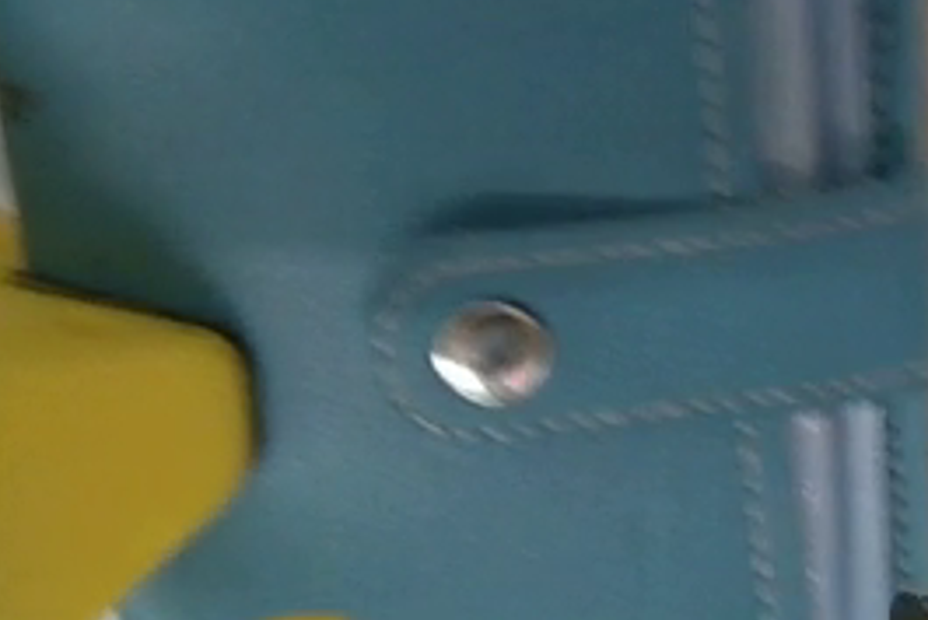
From the image, the width of the metal snap is estimated at 0.4 inches.
The metal snap lies at roughly 4.9 inches from the camera.
